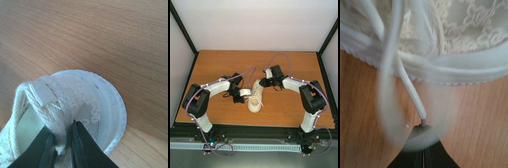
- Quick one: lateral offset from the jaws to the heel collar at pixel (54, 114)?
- 5 millimeters left
